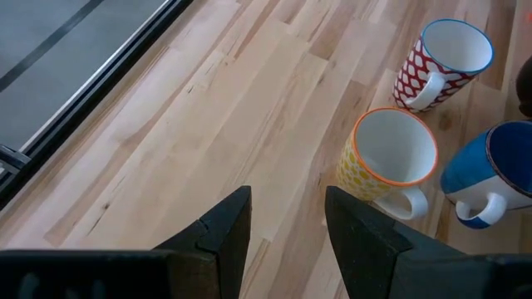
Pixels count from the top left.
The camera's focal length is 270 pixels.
Out of the red-and-white patterned mug at (451, 53) and the orange-rimmed mug at (388, 159), the one positioned farther from the gripper's fingertips is the red-and-white patterned mug.
To line up with the gripper, the blue mug at (486, 175) should be shifted sideways, as seen in the image, to the left.
Vertical direction of the red-and-white patterned mug at (451, 53) from the blue mug at (486, 175) in the frame: up
